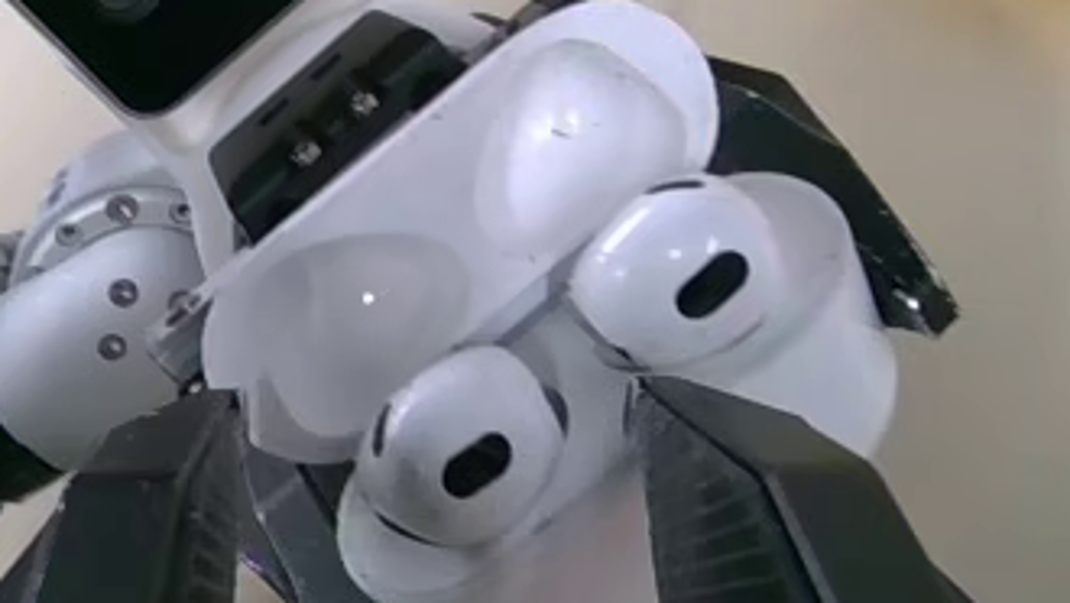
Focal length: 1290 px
What's the grasp width for the earbud at (679, 277)?
=> 20 mm
depth of the earbud at (679, 277)
=> 121 mm
